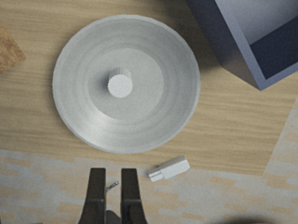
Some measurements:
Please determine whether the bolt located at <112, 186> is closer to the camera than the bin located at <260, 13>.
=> No
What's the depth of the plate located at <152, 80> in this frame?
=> 23.5 centimeters
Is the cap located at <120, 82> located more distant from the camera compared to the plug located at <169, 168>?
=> No
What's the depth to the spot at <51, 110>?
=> 24.1 centimeters
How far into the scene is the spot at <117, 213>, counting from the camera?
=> 31.7 centimeters
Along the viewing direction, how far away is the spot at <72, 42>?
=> 19.2 centimeters
